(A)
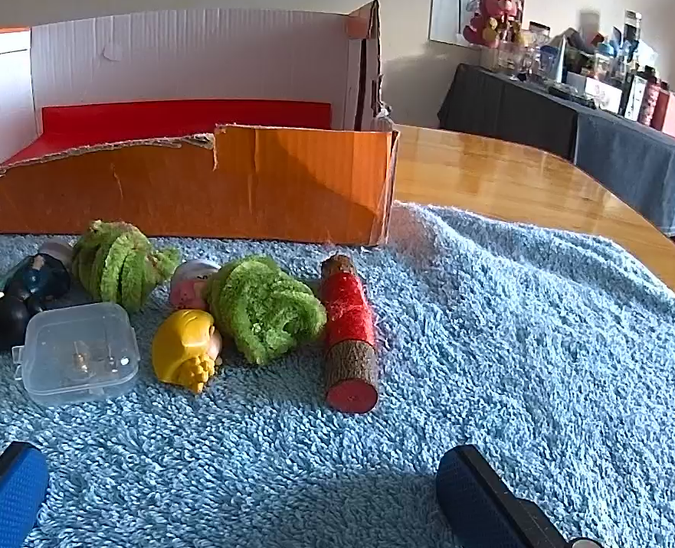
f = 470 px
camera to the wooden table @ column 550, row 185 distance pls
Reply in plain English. Estimated at 398 mm.
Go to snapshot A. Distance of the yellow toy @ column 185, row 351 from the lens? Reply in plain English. Somewhere near 124 mm.
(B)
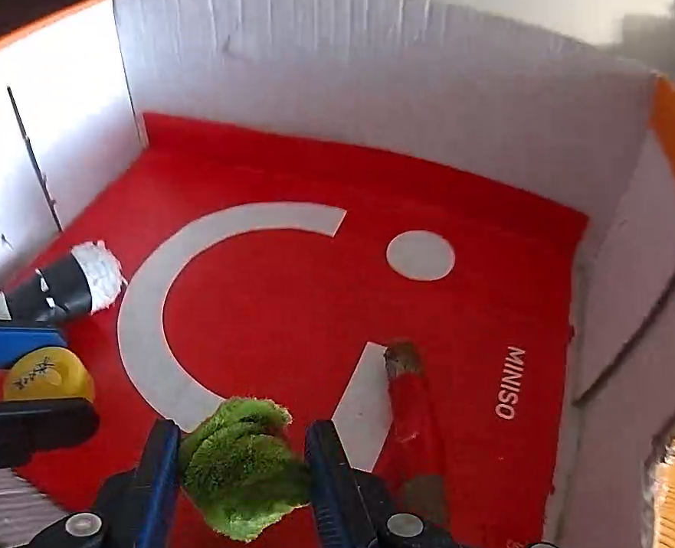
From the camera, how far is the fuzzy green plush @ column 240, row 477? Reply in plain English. Roughly 103 mm.
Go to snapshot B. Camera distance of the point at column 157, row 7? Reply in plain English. Its depth is about 214 mm.
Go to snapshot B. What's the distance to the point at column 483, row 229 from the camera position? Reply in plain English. I'd say 234 mm.
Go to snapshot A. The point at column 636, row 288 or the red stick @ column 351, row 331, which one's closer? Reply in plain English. The nearer one is the red stick @ column 351, row 331.
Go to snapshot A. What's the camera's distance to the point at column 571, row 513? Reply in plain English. Depth: 106 mm.
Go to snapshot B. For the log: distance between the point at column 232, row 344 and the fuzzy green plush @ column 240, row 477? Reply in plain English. Close to 85 mm.
